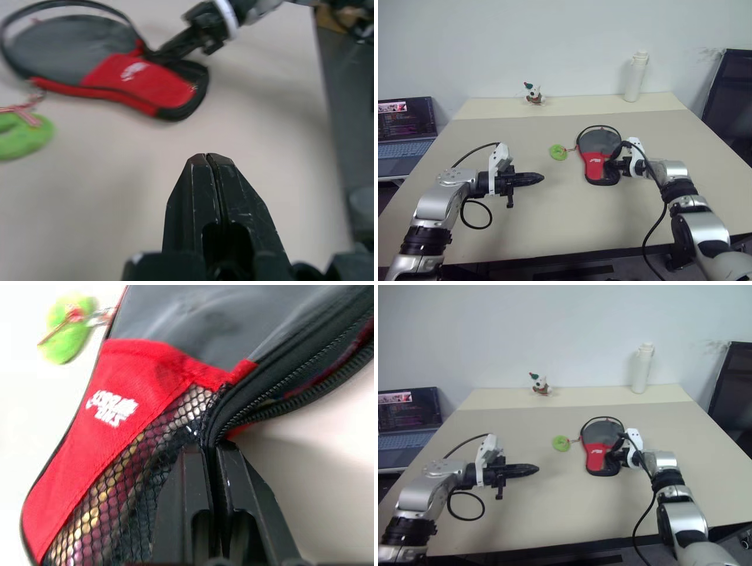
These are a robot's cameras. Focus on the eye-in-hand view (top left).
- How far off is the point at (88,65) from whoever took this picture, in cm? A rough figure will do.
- around 29 centimeters
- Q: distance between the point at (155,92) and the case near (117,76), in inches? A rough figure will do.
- around 2 inches
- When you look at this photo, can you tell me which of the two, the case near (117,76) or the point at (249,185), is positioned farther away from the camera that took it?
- the case near (117,76)
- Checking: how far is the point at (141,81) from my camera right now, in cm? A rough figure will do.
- around 27 centimeters
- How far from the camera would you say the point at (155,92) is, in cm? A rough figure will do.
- around 26 centimeters
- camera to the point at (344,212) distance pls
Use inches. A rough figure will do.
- around 9 inches
